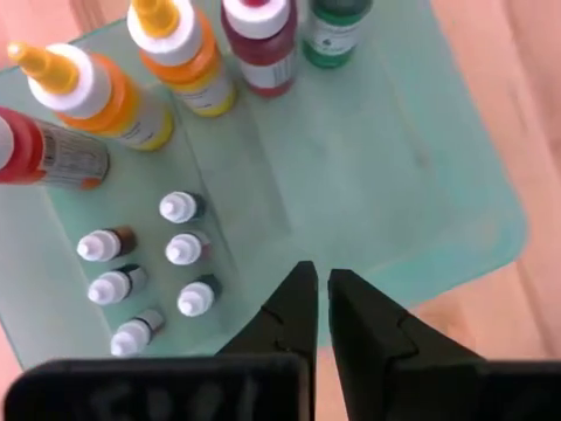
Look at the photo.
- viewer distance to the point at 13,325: 25.0 centimetres.
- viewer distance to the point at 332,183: 24.7 centimetres.
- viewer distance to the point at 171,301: 24.9 centimetres.
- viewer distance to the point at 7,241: 25.0 centimetres.
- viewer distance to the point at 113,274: 21.7 centimetres.
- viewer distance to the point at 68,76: 14.8 centimetres.
